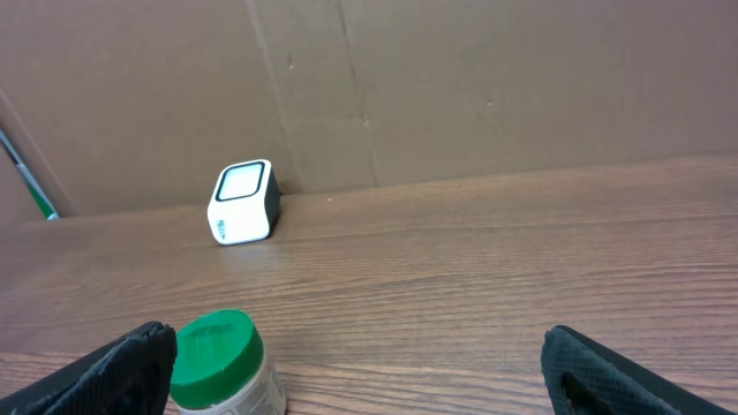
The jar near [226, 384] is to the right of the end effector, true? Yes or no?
No

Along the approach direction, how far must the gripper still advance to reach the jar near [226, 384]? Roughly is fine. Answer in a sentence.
The gripper's remaining advance to be level with the jar near [226, 384] is 9 cm.

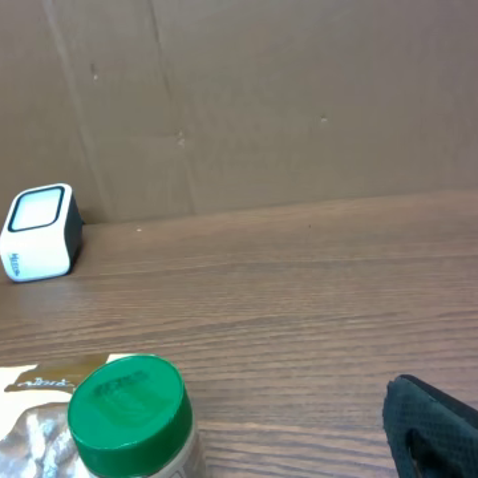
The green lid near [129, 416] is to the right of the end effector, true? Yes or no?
No

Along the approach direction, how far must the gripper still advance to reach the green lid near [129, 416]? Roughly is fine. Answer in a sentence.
The gripper's remaining advance to be level with the green lid near [129, 416] is 9 cm.

